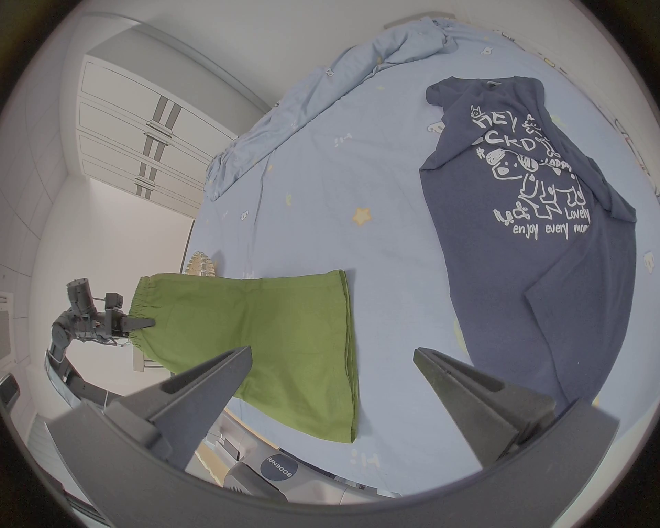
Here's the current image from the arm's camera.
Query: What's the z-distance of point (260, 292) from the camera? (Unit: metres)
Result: Its depth is about 0.374 m.
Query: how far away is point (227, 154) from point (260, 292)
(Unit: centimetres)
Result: About 100.7 cm, straight-line.
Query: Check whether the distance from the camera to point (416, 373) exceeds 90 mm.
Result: yes
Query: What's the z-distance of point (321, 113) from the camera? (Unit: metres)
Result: The camera is 0.490 m from point (321, 113).
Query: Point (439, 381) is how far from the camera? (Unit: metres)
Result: 0.063 m.
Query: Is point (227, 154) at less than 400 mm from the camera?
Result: no
